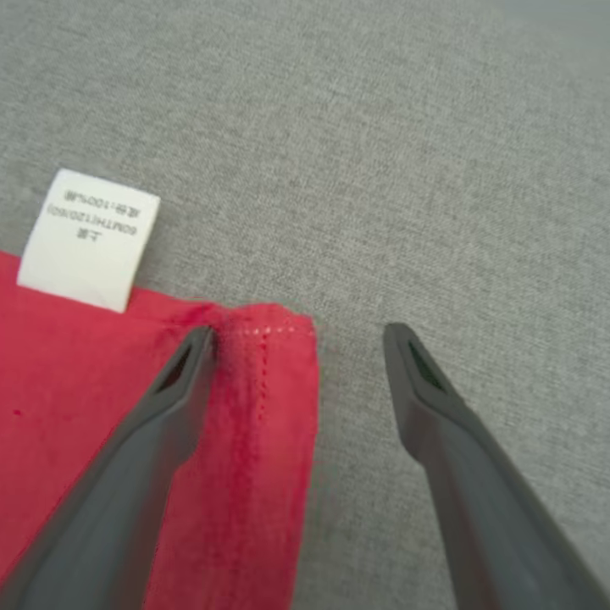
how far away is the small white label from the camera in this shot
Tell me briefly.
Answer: About 10.7 cm from the camera.
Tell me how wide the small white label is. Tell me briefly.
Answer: Probably around 2.7 cm.
